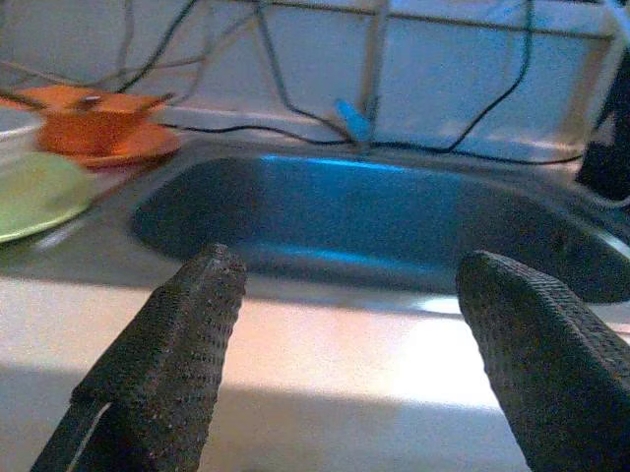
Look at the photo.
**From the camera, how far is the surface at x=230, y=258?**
0.100m

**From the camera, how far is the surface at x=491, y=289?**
0.086m

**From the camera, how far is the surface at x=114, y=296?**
0.225m

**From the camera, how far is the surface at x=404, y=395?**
0.177m

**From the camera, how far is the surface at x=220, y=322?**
0.089m

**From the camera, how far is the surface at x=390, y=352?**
0.201m

